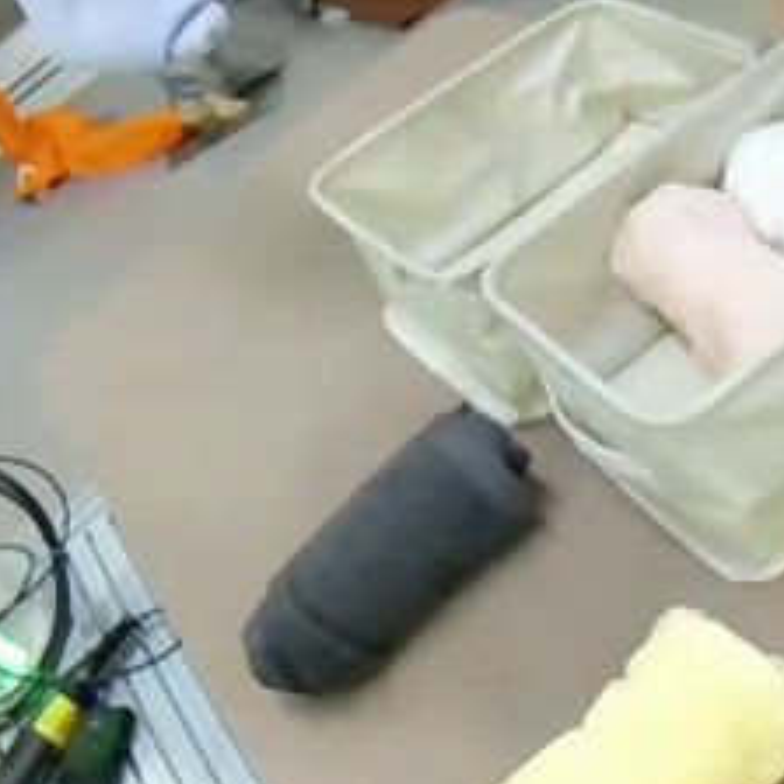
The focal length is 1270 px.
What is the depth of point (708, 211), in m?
0.775
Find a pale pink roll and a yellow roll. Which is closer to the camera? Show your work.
Pale pink roll: pixel (694, 253), depth ≈ 75.0 cm
Yellow roll: pixel (708, 719), depth ≈ 59.1 cm
Depths: 59.1 < 75.0
Closer: yellow roll
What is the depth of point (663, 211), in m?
0.776
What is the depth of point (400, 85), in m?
1.223
